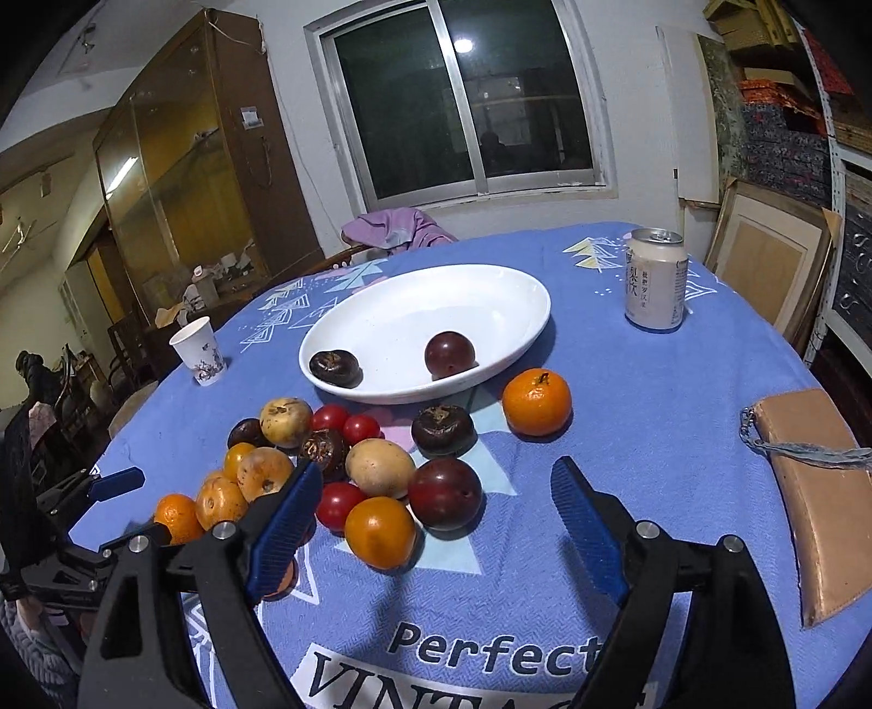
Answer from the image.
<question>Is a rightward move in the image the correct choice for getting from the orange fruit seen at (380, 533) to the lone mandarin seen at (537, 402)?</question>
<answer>yes</answer>
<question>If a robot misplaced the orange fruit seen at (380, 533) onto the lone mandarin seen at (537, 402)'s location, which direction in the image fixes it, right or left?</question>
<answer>left</answer>
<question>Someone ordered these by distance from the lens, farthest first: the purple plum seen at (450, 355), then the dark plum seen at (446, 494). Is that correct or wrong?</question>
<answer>correct</answer>
